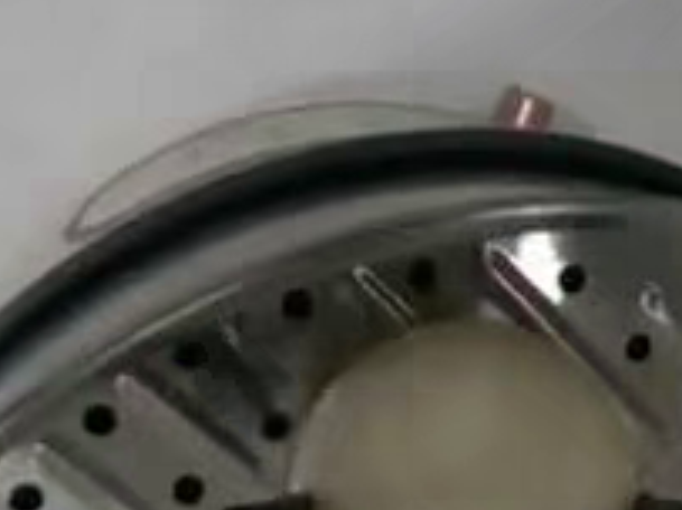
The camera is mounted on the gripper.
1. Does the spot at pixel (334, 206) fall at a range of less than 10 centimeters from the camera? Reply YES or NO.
NO
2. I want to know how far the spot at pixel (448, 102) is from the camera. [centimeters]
37.9 centimeters
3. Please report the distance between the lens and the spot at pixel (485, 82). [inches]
15.0 inches
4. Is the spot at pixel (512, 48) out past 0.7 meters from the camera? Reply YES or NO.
NO
